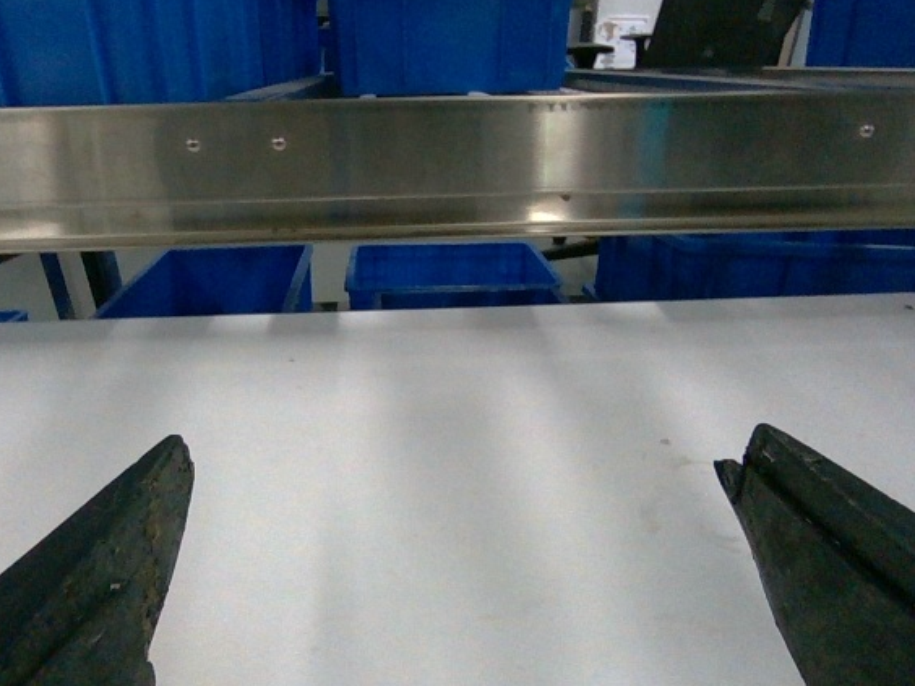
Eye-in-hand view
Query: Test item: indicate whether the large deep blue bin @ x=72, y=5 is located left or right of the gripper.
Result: Confirmed: left.
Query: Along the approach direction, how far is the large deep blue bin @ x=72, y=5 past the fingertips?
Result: 379 mm or so.
